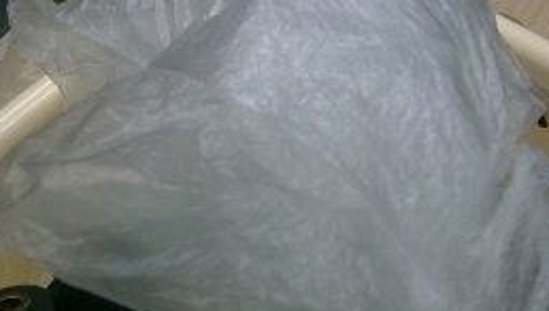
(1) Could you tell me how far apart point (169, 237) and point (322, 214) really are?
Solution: The distance is about 0.022 meters.
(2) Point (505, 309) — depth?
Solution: Somewhere near 0.067 meters.
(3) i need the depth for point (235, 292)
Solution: Depth: 0.065 meters.
